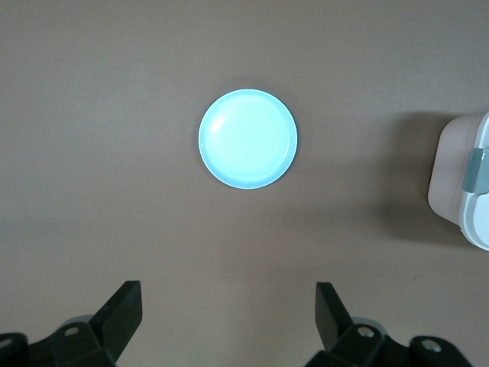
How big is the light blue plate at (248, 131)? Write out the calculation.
Physical size ≈ 18.5 cm
Edge pixels: (247, 89), (247, 188)
Size in the image = 188 - 89 = 99 px
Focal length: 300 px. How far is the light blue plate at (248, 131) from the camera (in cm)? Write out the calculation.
Depth = focal length × physical size / size in the image = 300 × 18.5 / 99 = 56.1 cm
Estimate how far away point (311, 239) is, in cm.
60.4
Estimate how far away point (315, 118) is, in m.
0.567
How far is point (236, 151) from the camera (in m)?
0.574
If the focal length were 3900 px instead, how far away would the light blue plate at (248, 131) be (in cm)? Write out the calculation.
Depth = focal length × physical size / size in the image = 3900 × 18.5 / 99 = 728.8 cm
